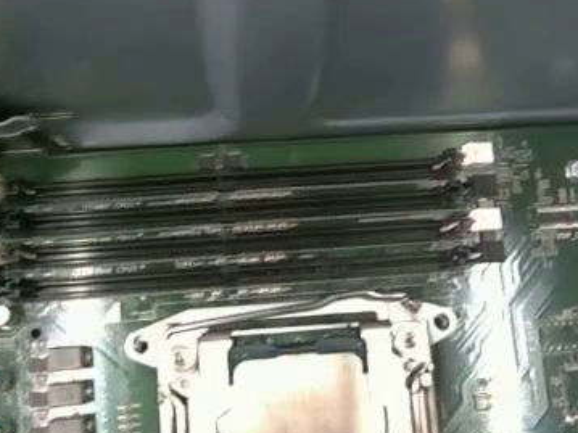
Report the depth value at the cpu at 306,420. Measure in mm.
189 millimeters
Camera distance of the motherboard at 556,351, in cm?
20.5 centimeters
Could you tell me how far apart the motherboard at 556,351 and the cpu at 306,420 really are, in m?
0.085 meters
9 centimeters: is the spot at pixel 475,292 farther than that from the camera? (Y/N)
Y
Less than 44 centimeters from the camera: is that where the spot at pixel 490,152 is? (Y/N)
Y
